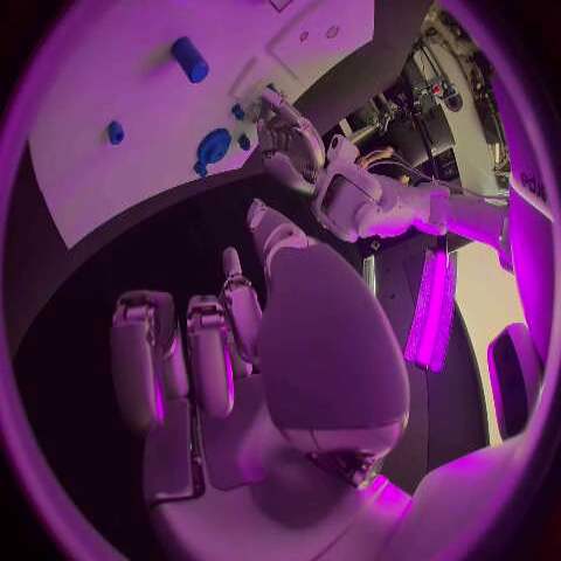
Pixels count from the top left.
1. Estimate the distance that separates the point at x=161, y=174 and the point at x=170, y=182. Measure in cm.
approx. 3.2 cm
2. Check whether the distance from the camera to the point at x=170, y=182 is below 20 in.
yes
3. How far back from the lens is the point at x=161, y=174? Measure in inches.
approx. 7.1 in
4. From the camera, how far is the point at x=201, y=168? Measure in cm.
approx. 23.0 cm
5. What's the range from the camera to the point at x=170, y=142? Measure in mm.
approx. 144 mm
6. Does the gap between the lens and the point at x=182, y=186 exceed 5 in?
yes
